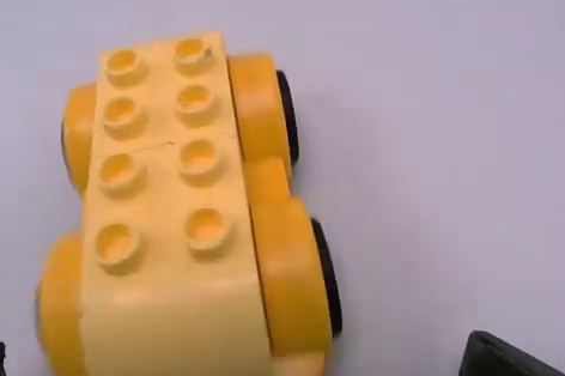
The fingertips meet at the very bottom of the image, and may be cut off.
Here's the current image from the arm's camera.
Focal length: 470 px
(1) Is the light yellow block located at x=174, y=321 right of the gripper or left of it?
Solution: left
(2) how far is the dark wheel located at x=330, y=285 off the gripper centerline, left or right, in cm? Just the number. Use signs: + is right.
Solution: 1.9
